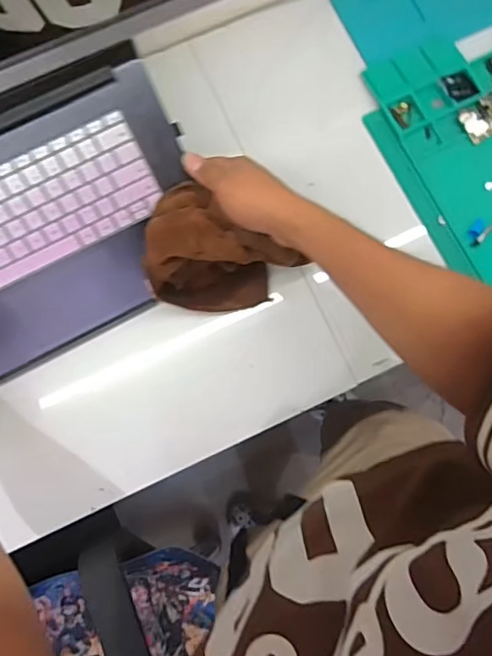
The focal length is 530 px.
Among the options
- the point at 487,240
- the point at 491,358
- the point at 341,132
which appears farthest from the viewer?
the point at 341,132

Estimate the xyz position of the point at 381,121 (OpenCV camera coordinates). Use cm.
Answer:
(16.5, -25.0, 62.7)

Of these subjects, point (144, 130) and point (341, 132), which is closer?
point (144, 130)

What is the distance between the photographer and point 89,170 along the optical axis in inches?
20.49

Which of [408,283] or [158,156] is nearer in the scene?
[408,283]

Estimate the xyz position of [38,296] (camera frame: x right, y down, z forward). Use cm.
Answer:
(-23.8, -3.8, 62.3)

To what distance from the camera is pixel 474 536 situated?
0.25 metres

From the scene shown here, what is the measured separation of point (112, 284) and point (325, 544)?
448mm

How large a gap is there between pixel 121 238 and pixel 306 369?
0.28 metres

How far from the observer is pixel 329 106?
30.07 inches

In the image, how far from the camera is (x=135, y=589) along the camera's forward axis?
829mm

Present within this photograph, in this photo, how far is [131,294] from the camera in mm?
708

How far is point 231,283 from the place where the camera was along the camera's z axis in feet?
2.02

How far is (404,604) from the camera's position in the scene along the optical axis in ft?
0.75

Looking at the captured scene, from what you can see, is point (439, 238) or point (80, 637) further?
point (80, 637)

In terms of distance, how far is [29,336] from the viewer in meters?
0.63

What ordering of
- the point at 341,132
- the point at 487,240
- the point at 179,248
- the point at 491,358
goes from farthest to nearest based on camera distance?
the point at 341,132 > the point at 487,240 > the point at 179,248 > the point at 491,358

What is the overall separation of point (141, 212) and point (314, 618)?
1.333 ft

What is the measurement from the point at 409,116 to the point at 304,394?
0.36m

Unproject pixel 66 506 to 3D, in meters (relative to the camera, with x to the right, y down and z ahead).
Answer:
(-0.195, 0.193, 0.596)

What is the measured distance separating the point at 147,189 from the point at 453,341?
337 millimetres

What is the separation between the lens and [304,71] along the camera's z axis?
74.3 centimetres

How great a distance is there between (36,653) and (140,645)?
1.000ft
